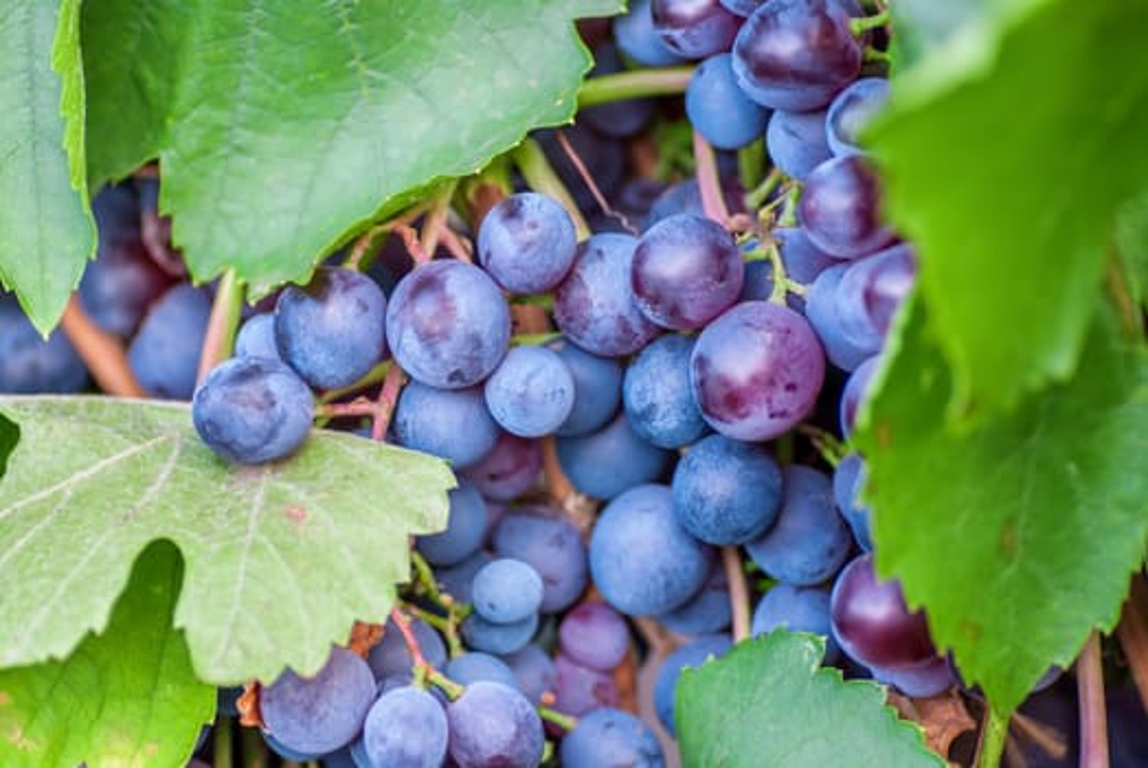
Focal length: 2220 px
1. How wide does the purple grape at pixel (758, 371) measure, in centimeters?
1.6 centimeters
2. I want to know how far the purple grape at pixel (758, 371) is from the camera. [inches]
10.1 inches
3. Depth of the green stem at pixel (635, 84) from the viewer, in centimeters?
29.9 centimeters
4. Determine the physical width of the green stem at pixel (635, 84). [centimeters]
0.4 centimeters
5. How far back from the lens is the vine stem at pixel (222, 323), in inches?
11.5 inches
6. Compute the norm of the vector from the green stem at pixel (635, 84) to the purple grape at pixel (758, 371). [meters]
0.058 meters
